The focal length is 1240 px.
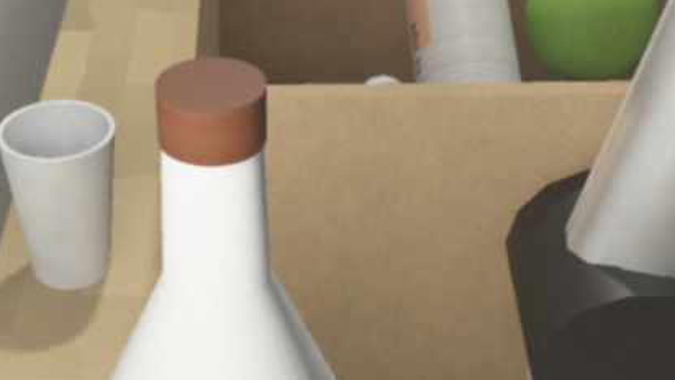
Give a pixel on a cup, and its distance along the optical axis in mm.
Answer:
(63, 187), 682 mm

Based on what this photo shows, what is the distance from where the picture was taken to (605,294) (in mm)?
442

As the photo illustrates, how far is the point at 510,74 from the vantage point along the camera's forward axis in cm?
72.6

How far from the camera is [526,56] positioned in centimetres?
92.9

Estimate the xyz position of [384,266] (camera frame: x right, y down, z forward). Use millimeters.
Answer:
(20, 33, 537)

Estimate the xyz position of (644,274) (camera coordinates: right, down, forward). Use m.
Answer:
(0.109, 0.030, 0.447)

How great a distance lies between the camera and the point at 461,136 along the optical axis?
503mm

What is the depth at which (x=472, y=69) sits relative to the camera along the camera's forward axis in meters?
0.718

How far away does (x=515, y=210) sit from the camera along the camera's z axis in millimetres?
525

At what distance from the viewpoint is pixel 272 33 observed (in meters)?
0.905

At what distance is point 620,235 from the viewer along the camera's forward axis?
17.58 inches
